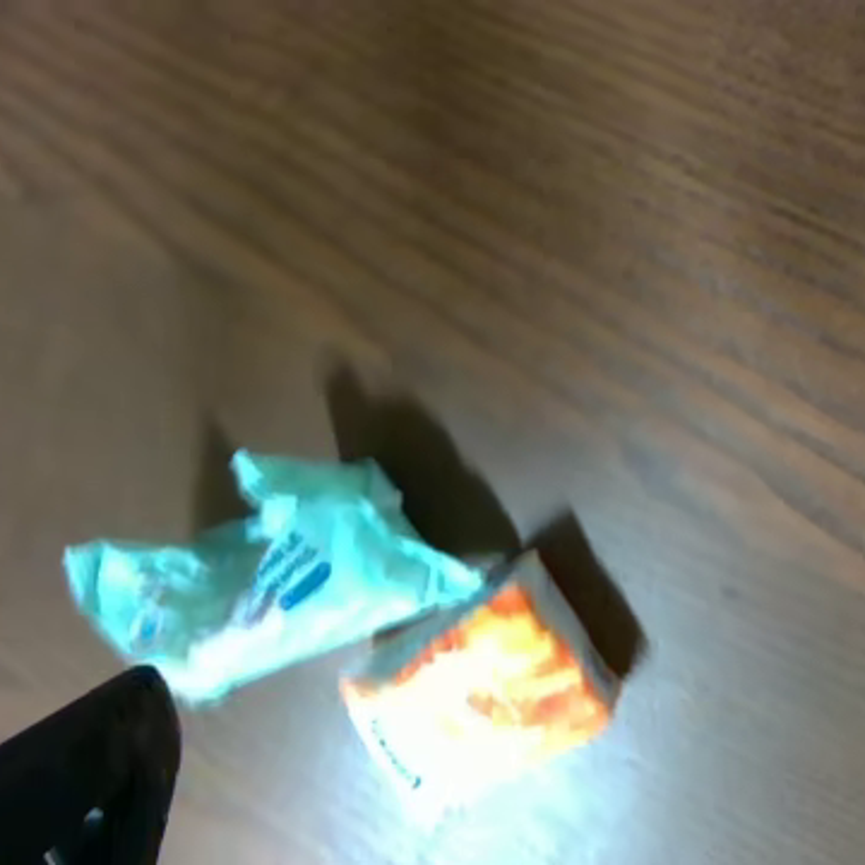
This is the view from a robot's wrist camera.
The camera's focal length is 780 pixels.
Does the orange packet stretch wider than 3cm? yes
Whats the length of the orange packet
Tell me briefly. My estimate is 7.5cm.
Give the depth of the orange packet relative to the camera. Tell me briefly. Looks like 22.4cm.
